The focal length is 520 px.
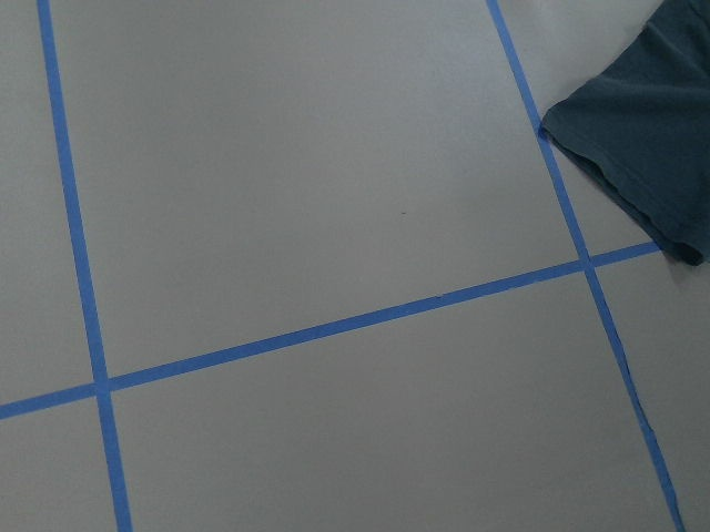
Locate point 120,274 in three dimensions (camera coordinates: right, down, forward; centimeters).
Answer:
(-18.3, 0.4, 40.2)

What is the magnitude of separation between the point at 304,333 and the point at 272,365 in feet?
0.114

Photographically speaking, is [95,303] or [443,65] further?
[443,65]

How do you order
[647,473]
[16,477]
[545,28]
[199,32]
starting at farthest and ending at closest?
[545,28] > [199,32] > [647,473] > [16,477]

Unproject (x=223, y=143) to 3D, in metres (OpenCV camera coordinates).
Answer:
(-0.111, -0.105, 0.433)

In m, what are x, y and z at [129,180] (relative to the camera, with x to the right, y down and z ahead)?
(-0.183, -0.072, 0.418)

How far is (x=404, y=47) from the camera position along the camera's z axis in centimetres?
47.2

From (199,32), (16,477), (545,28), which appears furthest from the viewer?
(545,28)

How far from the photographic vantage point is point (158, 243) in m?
0.410

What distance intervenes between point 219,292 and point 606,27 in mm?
444

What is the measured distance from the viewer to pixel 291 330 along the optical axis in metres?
0.406

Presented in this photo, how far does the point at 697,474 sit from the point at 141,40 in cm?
59.0

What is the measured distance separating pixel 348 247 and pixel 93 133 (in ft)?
0.754

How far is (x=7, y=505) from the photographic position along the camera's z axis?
0.359m

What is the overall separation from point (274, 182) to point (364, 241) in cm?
9.0

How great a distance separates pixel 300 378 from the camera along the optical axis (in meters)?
0.399

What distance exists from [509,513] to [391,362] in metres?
0.145

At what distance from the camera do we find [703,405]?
0.428 meters

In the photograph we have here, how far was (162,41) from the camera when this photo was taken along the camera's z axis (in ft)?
1.469

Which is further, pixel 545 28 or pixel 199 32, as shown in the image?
pixel 545 28

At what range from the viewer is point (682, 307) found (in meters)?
0.445

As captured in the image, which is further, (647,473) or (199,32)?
(199,32)

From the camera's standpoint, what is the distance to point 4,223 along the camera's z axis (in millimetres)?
401
